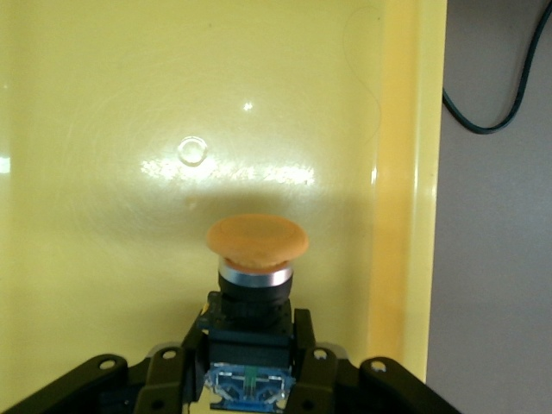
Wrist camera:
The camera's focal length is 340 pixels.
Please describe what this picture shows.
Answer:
A black gripper holds a push button with an orange mushroom-shaped cap above a yellow tray, with a grey surface and a dark cable visible to the right.
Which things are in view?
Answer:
In view are a yellow tray, a push button with an orange cap, a black gripper, a dark cable and a grey surface.
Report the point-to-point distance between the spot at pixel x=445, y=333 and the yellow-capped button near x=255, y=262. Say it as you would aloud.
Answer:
six inches
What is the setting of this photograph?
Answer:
A shallow tray on a grey surface.
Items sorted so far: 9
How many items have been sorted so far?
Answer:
So far, 9 items have been sorted.
